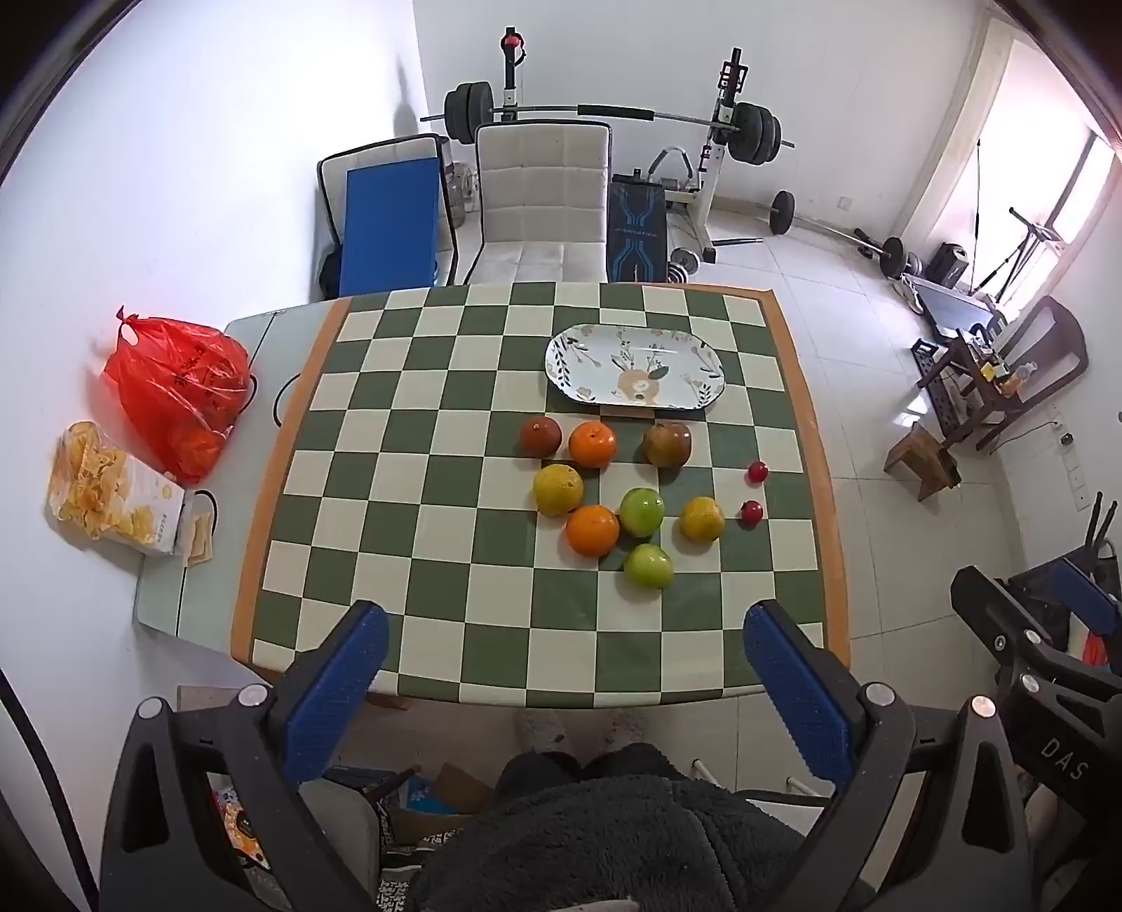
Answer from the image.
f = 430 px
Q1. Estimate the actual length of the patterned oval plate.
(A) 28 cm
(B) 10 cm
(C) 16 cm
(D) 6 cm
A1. A

